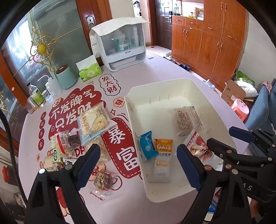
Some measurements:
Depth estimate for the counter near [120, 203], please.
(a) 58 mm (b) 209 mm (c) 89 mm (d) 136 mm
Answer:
b
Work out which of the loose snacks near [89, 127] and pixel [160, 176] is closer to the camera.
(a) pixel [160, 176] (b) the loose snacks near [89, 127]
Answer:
a
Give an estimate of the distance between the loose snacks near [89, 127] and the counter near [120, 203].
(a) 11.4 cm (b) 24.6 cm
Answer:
b
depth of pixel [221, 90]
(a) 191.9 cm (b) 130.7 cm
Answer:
b
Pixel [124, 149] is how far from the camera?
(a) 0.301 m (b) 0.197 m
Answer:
a
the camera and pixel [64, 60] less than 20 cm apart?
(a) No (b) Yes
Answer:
a
